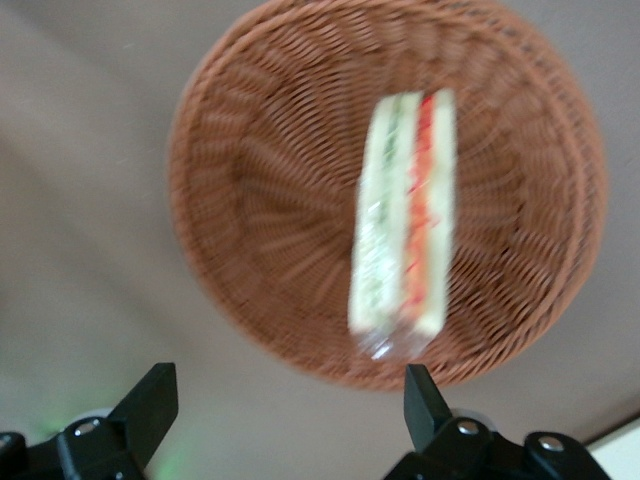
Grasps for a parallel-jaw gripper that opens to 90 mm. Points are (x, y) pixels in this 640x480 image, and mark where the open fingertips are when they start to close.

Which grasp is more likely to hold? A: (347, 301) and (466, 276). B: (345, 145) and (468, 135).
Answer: A

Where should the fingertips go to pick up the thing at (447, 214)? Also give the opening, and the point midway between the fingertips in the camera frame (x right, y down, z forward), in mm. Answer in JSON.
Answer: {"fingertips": [[339, 247], [467, 259]], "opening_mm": 71, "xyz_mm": [44, 5, 216]}

